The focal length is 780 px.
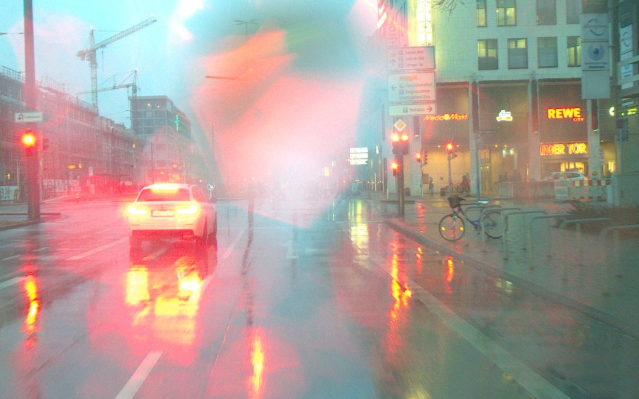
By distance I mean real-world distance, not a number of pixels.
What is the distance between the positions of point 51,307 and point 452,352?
55.4 ft

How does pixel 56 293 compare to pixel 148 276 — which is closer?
pixel 148 276

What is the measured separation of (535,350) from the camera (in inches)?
290

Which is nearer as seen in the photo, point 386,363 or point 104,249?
point 104,249

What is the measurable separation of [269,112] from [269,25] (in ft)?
11.3

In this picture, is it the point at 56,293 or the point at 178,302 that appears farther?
the point at 56,293

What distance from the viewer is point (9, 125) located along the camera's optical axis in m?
31.8

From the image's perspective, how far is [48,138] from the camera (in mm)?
32320

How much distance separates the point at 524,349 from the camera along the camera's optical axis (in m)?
7.38

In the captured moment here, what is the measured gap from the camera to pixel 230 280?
1837 centimetres

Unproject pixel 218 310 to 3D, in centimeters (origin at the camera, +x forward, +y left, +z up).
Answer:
(1808, 234, -244)

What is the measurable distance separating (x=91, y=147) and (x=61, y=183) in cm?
189

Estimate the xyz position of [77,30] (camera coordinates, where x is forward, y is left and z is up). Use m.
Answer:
(32.23, 10.06, 6.69)

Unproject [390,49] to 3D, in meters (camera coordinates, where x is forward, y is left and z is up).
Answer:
(32.91, -2.98, 6.02)

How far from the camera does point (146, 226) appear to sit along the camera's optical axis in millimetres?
18155

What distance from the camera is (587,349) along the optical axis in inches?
295

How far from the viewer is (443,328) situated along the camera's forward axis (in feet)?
109

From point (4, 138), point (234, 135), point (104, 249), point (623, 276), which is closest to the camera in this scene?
point (623, 276)

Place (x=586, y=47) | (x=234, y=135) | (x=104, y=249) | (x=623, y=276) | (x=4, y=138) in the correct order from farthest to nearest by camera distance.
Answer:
(x=234, y=135), (x=4, y=138), (x=586, y=47), (x=104, y=249), (x=623, y=276)

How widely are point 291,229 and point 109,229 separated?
2413 inches

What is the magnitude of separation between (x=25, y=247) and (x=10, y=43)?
8004 mm

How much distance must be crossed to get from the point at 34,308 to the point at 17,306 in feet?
2.22

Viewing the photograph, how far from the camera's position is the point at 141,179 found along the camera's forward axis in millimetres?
18174
